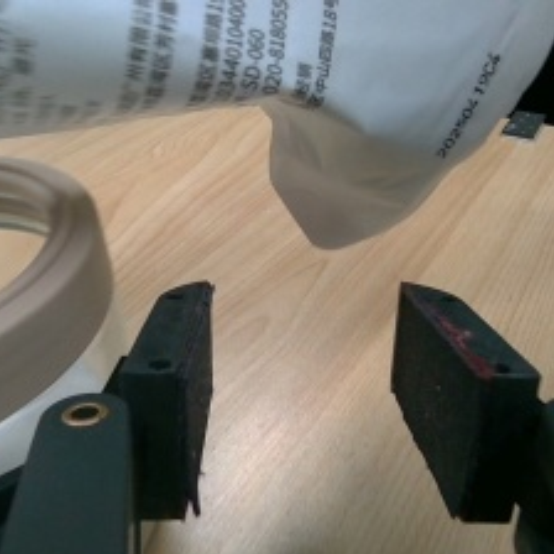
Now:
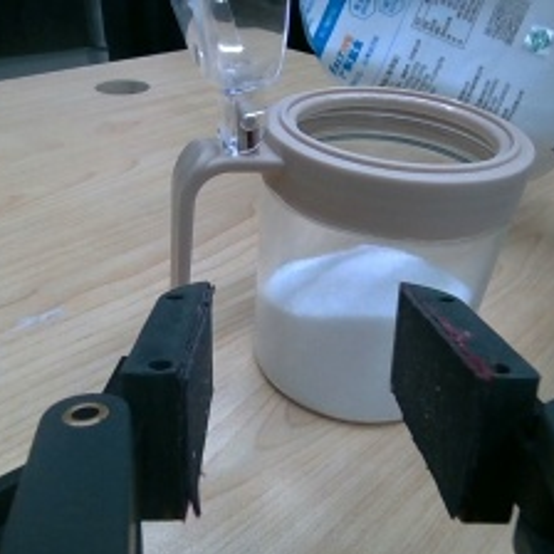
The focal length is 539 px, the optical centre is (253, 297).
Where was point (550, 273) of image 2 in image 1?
[326, 318]
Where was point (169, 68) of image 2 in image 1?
out of view
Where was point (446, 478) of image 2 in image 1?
on the gripper
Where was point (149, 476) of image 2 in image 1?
on the gripper
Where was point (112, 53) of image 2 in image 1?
out of view
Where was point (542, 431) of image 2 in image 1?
on the gripper
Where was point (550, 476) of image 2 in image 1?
on the gripper
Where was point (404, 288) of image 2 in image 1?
on the gripper
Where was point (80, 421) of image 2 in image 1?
on the gripper
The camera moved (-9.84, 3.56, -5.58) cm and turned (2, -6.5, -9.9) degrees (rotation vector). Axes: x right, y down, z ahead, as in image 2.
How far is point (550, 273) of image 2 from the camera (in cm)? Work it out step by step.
Match in image 1: (326, 318)
Lens distortion: small
Corrected for the turn = (326, 318) rotated by (-2, 6.5, 9.9) degrees = (383, 355)
Disparity in x = 383 - 550 = -167 px
Pixels from centre = 383 - 253 = 130 px
Depth = (focal length * move right - pixels from centre * move ahead) / disparity = (539 * (-9.84) - 130 * (-5.58)) / (-167) = (-5303.76 - (-725.4)) / (-167) = -4578.36 / (-167) = 27.4 cm
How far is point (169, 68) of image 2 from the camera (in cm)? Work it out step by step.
Match in image 1: out of view, so can't triangulate
Estimated depth ~ 55.5 cm
